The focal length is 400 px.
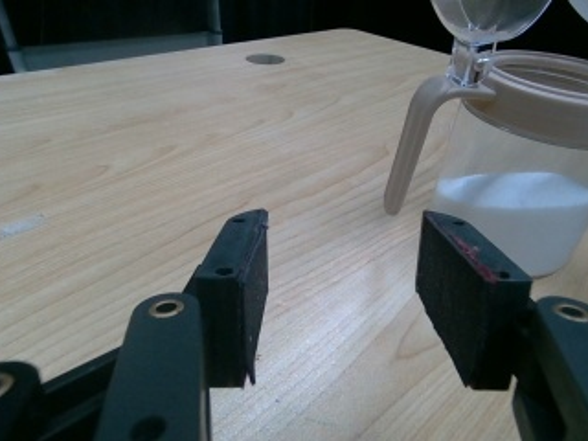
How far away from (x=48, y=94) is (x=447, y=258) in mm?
404

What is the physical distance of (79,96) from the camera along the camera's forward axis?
14.55 inches

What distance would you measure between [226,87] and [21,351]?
31.6 cm

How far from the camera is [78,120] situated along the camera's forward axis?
0.329 m

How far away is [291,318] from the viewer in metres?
0.176

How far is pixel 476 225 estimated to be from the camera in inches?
7.75

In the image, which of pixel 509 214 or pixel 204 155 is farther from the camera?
pixel 204 155

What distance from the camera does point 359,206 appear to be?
0.248 metres

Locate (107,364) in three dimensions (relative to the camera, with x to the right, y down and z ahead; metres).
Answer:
(-0.031, 0.024, 0.066)

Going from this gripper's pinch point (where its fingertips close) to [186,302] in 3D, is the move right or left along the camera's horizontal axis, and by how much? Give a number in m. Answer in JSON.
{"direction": "left", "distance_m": 0.032}

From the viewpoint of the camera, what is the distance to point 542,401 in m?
0.063

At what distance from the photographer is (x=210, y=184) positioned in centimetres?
26.1

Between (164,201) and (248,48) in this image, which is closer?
(164,201)

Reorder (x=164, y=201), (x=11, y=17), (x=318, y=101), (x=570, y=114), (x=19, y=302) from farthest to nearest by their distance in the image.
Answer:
(x=11, y=17)
(x=318, y=101)
(x=164, y=201)
(x=19, y=302)
(x=570, y=114)

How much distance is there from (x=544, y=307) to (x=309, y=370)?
0.106 m

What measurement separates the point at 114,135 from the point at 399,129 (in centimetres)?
23.4

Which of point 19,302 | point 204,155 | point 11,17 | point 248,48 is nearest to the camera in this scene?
point 19,302

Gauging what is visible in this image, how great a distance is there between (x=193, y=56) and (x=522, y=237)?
0.440m

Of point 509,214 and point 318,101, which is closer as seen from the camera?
point 509,214

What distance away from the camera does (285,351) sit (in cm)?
16.2

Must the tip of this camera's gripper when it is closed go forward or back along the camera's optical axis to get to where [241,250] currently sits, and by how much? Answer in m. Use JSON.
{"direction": "back", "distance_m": 0.031}

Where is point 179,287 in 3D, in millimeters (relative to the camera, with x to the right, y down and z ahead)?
(-54, 31, 188)

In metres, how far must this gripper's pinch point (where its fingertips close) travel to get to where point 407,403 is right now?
0.074

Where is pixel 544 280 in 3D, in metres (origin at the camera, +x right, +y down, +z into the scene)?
(0.130, 0.031, 0.201)

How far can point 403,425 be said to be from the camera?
139 millimetres

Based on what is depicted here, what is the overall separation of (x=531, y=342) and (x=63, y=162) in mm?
293

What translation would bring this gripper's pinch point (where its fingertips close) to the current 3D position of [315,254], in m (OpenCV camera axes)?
(-0.002, 0.010, 0.098)
